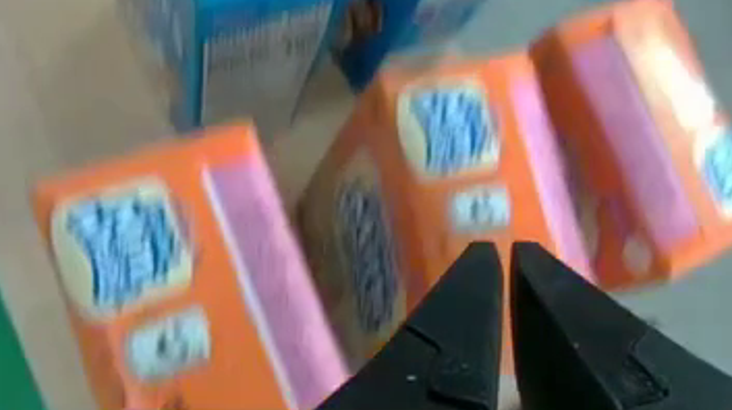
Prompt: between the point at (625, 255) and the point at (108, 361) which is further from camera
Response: The point at (625, 255).

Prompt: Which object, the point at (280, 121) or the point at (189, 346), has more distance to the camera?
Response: The point at (280, 121).

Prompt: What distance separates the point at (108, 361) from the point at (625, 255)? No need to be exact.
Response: Roughly 12 cm.

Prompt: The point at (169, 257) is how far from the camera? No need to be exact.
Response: Roughly 13 cm.

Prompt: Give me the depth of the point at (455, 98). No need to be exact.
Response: Roughly 15 cm.

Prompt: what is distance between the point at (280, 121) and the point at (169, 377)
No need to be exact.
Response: Roughly 14 cm.

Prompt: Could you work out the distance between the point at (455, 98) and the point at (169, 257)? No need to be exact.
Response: Roughly 7 cm.

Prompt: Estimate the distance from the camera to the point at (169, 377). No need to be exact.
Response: Roughly 13 cm.

